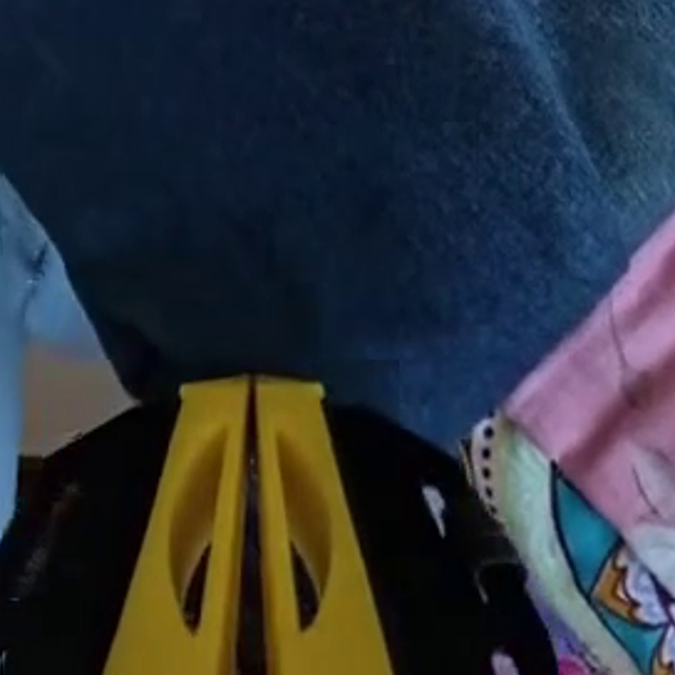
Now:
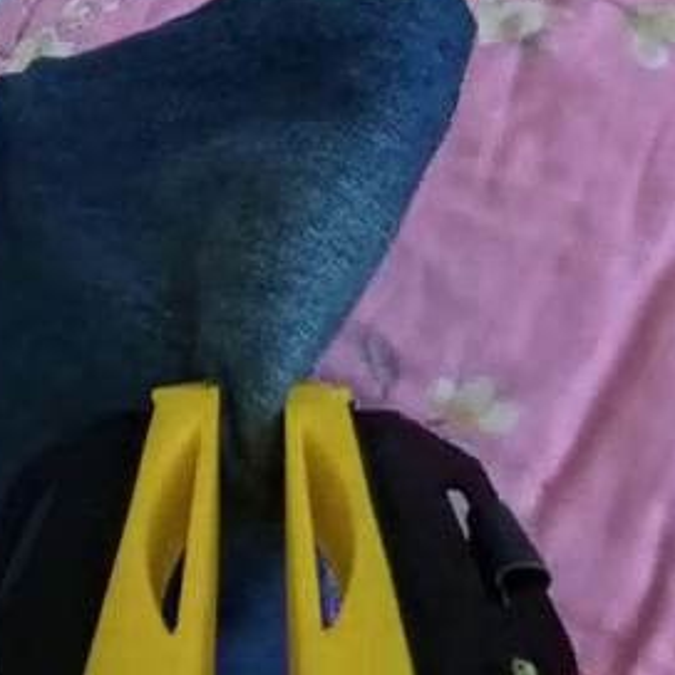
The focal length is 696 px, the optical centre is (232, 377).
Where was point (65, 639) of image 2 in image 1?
on the gripper
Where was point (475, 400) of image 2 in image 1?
out of view
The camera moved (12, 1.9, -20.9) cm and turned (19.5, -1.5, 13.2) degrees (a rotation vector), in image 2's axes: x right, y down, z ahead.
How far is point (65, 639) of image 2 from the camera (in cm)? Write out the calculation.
Same point in image 1: it moves with the camera, so can't triangulate
Depth by eye ≈ 7.4 cm
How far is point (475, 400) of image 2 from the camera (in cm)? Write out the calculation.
Same point in image 1: out of view, so can't triangulate
Depth by eye ≈ 30.8 cm
